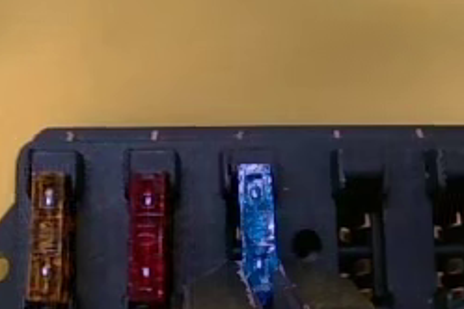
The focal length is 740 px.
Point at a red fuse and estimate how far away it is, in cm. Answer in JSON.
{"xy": [146, 235], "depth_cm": 10.9}
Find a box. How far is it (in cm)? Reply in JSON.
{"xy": [291, 265], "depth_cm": 10.2}
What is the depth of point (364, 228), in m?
0.116
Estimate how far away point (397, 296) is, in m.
0.111
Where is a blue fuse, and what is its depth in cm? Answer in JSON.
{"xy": [252, 207], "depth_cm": 10.9}
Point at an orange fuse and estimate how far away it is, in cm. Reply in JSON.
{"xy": [47, 235], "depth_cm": 11.0}
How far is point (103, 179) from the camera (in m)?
0.116
